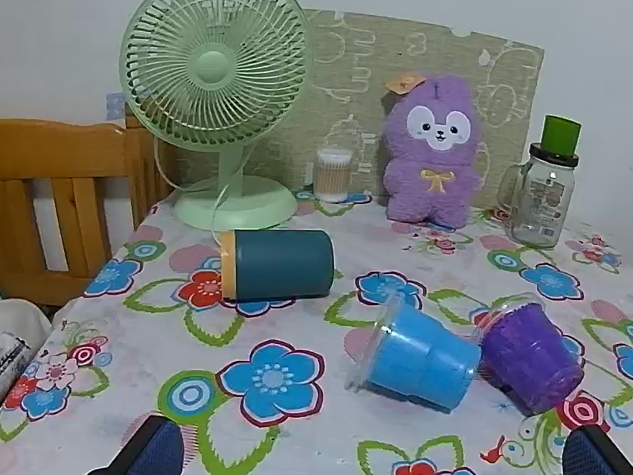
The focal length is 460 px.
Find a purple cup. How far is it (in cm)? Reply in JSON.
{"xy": [529, 360], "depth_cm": 33.6}
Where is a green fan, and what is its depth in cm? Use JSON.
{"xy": [215, 96], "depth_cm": 44.2}
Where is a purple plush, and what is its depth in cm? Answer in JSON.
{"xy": [437, 151], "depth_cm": 60.6}
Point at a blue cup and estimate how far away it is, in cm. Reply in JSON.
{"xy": [418, 356], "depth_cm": 32.0}
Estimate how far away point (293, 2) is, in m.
0.416
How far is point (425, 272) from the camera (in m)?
0.532
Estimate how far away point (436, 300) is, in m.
0.482
